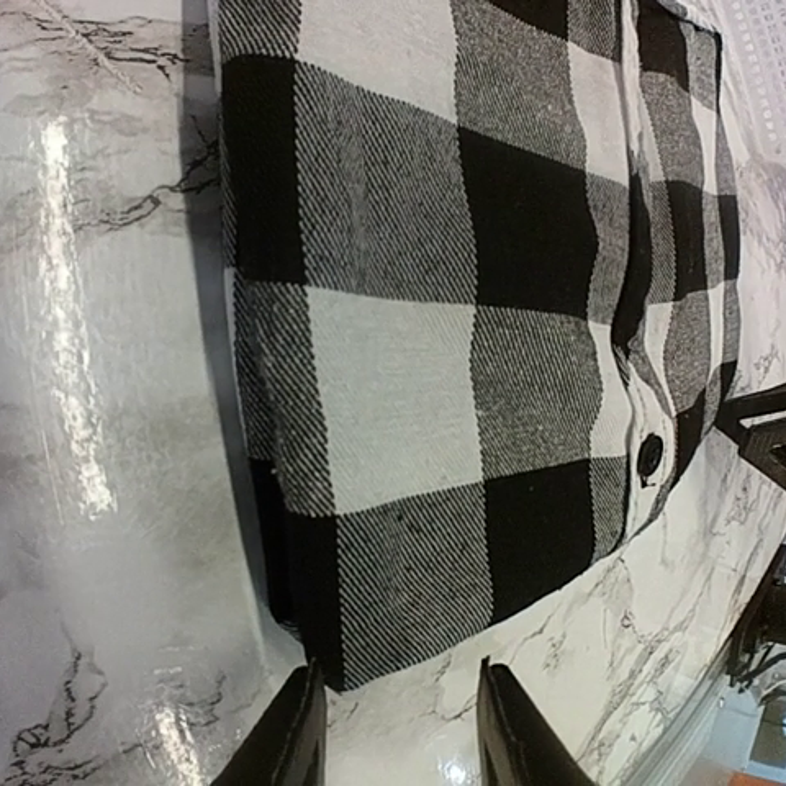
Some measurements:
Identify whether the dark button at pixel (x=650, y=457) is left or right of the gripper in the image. Right
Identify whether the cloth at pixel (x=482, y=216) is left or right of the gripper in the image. Right
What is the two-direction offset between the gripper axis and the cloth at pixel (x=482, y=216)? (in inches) 0.6 inches right; 3.0 inches up
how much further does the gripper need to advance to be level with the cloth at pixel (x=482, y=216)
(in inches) 2.1 inches
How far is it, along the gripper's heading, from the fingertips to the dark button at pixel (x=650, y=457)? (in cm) 7.0 centimetres
